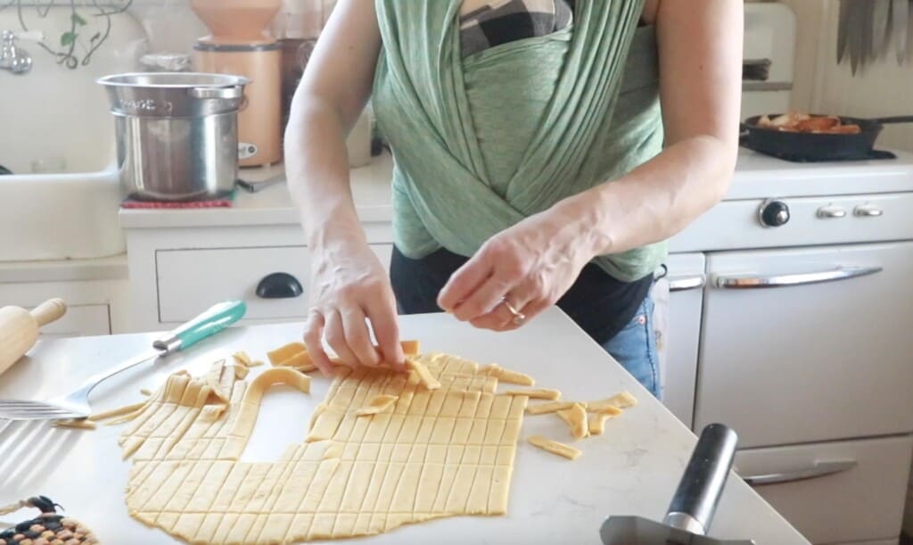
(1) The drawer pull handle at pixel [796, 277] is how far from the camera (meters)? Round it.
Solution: 2.9
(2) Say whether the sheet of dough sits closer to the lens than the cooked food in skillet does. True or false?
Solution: true
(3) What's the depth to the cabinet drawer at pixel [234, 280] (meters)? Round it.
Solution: 2.7
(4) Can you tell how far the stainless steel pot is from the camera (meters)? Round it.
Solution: 2.7
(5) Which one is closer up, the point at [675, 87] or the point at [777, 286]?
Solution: point at [675, 87]
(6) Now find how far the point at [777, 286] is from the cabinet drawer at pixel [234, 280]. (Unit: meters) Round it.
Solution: 1.0
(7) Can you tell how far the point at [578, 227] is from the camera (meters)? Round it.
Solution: 1.8
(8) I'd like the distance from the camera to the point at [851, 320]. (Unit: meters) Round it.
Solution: 3.0
